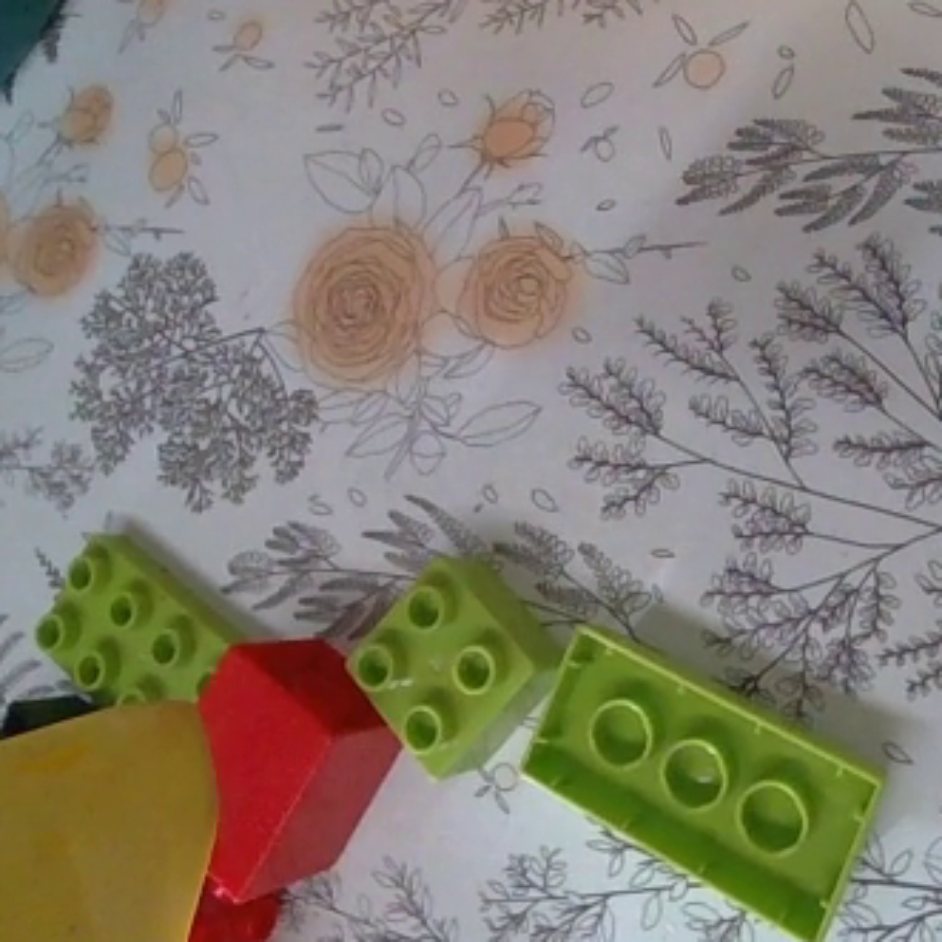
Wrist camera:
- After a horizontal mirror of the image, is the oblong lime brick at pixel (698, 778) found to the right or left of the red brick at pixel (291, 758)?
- left
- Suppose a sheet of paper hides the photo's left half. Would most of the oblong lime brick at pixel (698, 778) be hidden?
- no
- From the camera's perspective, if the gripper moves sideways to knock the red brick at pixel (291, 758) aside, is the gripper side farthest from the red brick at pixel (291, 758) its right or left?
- right
